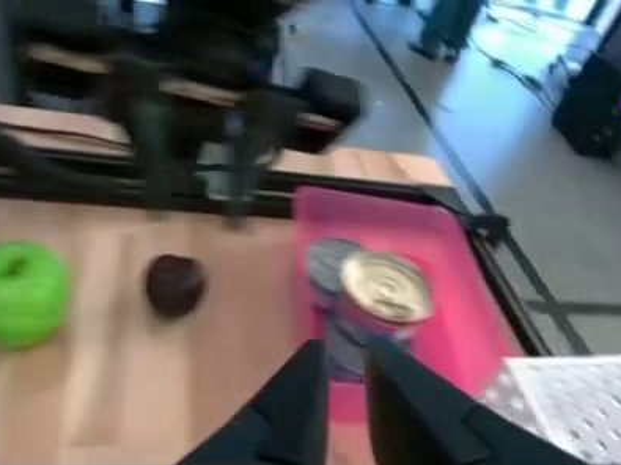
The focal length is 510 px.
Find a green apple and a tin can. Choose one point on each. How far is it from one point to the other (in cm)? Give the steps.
Green apple: at (14, 283), depth: about 37.2 cm
Tin can: at (384, 303), depth: about 43.7 cm
Offset across the image: about 28.0 cm
Depth offset = 43.7 - 37.2 = 6.5 cm
Total distance = sqrt(offset across the image^2 + depth offset^2) = sqrt(28.0^2 + 6.5^2) = 28.7 cm
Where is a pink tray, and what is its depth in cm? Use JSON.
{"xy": [461, 340], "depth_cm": 52.6}
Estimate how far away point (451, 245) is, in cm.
58.0
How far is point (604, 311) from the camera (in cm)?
210.3
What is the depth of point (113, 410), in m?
0.392
